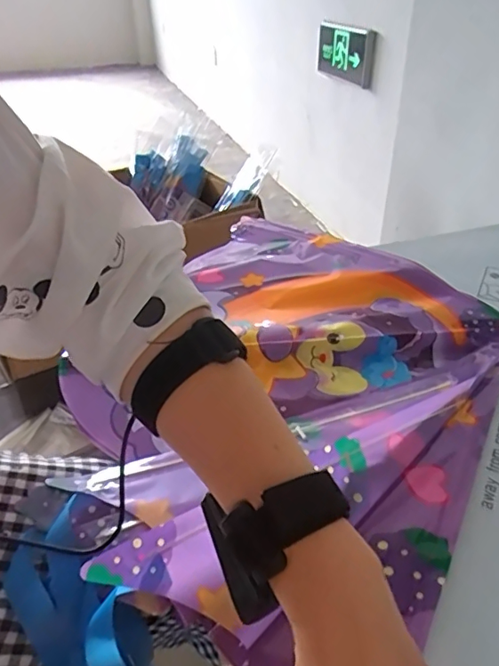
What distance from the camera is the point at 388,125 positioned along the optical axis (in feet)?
4.643

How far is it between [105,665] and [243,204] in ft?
3.341

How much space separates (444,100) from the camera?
3.664 feet

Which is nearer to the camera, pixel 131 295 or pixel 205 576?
pixel 131 295

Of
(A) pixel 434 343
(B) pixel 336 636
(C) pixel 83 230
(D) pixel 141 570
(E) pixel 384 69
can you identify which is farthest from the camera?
(E) pixel 384 69

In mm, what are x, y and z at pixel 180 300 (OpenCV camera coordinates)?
(-38, -18, 285)

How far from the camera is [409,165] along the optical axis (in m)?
1.361

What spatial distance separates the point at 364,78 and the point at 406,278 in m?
1.144

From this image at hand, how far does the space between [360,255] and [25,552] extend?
55.4 cm

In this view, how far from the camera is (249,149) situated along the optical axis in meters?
2.787

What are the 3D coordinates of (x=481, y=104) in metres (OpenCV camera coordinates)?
(0.437, -0.429, 0.987)

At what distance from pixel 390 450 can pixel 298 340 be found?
179mm

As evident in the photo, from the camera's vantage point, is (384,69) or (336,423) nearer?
(336,423)

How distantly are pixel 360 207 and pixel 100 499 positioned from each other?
58.48 inches

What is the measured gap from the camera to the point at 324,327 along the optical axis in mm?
629

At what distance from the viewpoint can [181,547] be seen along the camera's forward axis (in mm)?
351

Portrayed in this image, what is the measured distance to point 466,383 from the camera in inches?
21.43

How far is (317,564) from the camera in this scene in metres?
0.238

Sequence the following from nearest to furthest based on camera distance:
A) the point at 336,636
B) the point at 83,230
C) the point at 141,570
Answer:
the point at 336,636, the point at 83,230, the point at 141,570

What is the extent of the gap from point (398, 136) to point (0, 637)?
4.448 ft

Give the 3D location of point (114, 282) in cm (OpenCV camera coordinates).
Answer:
(-7.1, -2.6, 27.6)

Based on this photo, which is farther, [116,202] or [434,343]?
[434,343]

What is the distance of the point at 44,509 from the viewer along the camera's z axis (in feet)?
1.389
